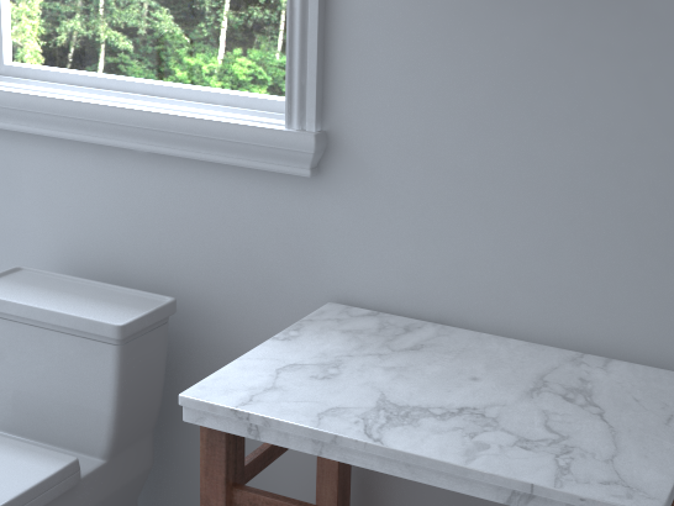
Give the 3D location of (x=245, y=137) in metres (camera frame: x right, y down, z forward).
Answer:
(-0.19, -0.24, 2.32)

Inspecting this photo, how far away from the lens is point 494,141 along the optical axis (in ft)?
6.91

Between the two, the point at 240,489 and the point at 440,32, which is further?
the point at 440,32

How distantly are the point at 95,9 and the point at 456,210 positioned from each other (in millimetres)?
12775

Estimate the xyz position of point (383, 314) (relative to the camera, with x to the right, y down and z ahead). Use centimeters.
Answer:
(10, 13, 230)

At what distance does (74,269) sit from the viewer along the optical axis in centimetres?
270

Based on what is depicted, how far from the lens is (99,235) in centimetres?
263

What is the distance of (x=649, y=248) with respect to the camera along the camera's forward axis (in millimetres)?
2012

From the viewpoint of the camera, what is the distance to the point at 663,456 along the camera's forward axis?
171cm

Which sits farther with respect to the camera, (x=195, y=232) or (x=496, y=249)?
(x=195, y=232)

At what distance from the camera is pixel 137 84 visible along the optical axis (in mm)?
2520

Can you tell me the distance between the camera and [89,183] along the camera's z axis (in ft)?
8.56

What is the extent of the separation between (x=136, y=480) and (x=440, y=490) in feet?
2.29

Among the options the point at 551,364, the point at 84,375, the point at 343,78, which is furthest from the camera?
the point at 84,375

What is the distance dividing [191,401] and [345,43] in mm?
783

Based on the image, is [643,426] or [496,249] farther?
[496,249]

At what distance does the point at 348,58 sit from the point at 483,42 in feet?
0.96

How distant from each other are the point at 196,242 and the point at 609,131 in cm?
99

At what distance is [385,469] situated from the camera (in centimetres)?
175

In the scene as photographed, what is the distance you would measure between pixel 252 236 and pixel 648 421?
0.99 meters

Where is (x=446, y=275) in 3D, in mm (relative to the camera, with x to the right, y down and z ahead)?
(223, 47, 2228)

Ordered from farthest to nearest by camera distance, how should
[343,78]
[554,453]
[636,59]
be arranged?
[343,78]
[636,59]
[554,453]

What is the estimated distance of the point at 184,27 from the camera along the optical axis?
14.2m
